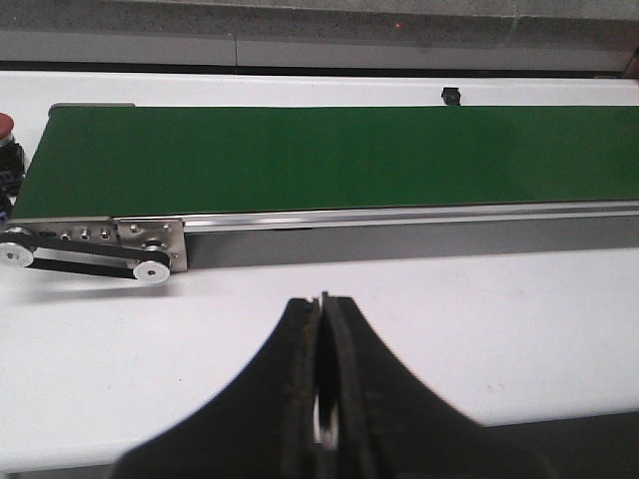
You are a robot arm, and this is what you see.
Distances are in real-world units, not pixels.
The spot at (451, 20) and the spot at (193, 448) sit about 67 cm from each other.
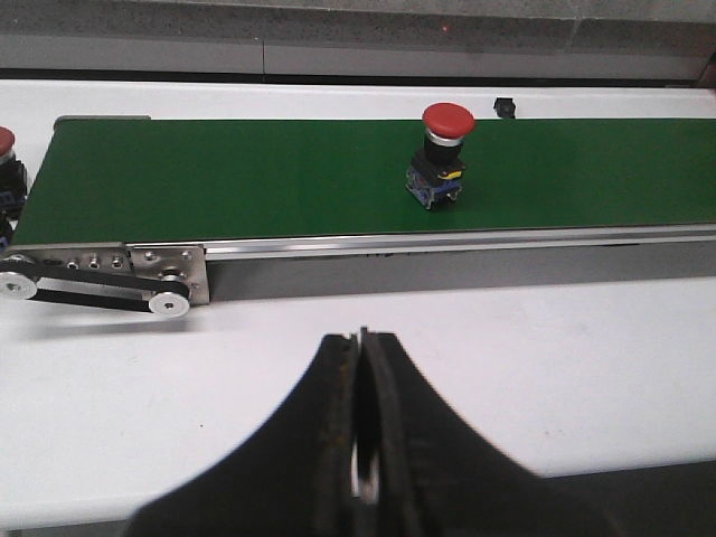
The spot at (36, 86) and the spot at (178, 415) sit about 45 cm from each other.
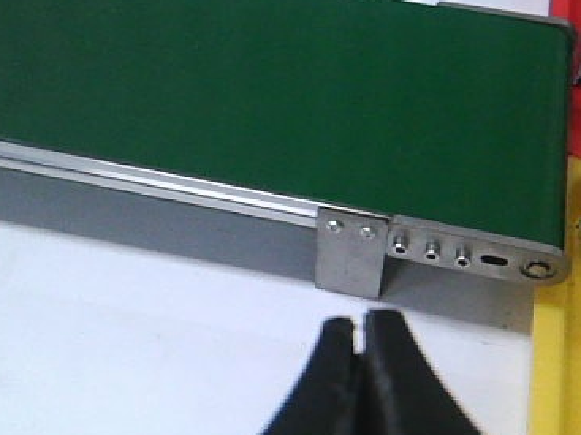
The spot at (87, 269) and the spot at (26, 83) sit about 10 cm from each other.
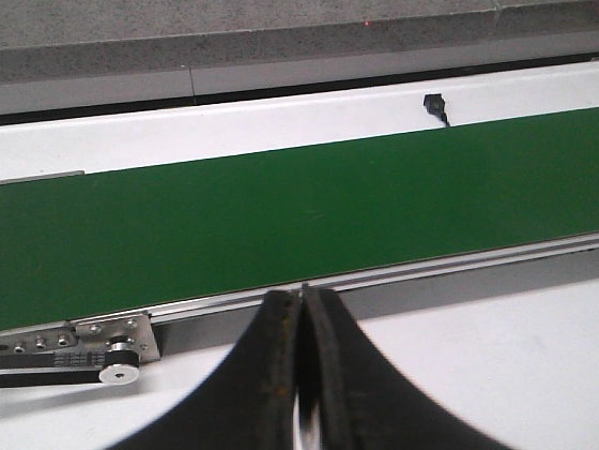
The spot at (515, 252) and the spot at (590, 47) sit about 44 cm from each other.
